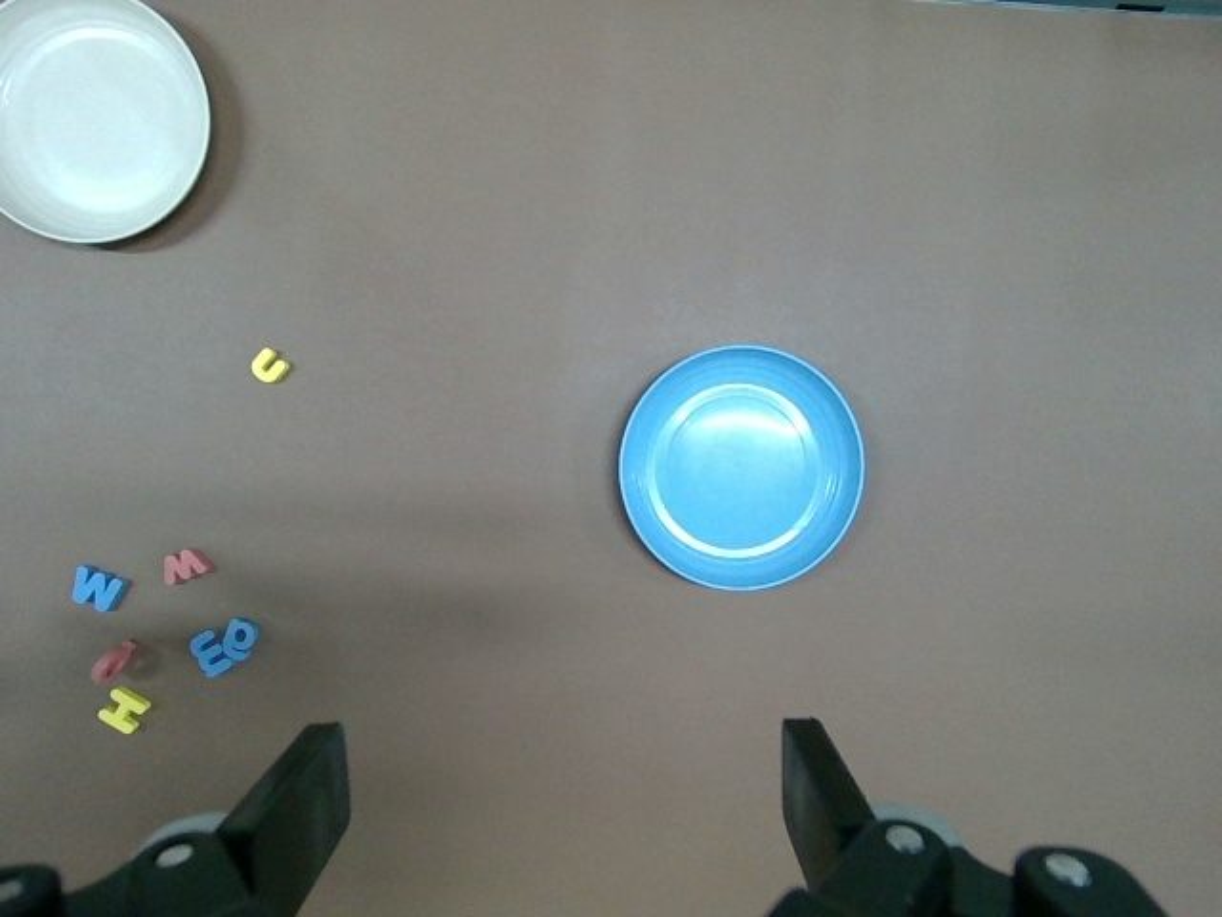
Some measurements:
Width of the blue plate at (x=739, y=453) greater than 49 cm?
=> no
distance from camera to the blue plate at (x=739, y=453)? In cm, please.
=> 61.1 cm
